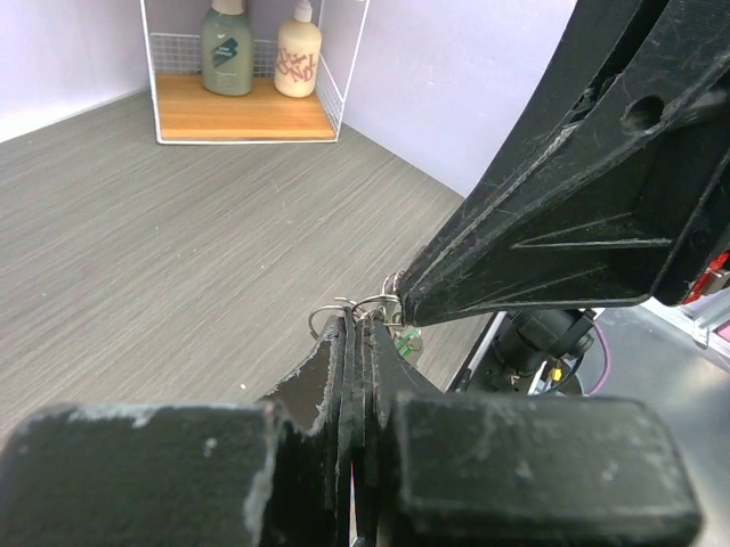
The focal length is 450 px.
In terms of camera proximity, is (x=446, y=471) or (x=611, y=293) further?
(x=611, y=293)

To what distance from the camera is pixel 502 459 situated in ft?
0.105

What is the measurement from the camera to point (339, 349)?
4.38 inches

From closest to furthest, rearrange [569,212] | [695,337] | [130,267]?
1. [569,212]
2. [130,267]
3. [695,337]

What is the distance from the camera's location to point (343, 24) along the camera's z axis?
0.772 meters

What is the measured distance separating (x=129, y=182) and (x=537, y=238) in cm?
64.6

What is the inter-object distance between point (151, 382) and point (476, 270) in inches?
17.49

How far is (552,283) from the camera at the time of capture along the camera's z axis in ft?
0.475

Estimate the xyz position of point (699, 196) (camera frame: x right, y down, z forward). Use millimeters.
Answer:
(89, -21, 118)

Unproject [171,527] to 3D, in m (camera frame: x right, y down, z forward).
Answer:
(-0.013, 0.017, 0.029)

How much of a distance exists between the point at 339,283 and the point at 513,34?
439 millimetres

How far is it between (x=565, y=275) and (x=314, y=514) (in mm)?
116

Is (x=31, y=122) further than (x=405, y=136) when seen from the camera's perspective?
No

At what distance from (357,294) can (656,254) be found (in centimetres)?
48.6

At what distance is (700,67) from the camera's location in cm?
9.5

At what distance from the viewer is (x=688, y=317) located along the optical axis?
0.740 metres

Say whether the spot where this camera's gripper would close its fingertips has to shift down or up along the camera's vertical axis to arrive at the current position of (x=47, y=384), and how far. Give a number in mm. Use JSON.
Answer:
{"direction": "down", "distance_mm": 91}

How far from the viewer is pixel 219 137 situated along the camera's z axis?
0.729 m

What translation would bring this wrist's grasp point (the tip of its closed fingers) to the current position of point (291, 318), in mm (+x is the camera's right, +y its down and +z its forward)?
(-90, 35, 411)

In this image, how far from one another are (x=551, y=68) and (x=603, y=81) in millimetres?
16

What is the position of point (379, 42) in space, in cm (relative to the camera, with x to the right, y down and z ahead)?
(2.2, -39.7, 75.7)

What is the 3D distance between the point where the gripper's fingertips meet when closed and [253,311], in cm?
42.7

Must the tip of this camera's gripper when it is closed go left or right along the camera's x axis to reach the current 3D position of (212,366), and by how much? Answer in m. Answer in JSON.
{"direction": "left", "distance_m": 0.168}

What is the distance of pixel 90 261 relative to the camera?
1.772ft

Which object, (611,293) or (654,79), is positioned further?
(611,293)

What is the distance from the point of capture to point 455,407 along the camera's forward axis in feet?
0.113

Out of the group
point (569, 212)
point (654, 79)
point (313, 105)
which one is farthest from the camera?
point (313, 105)
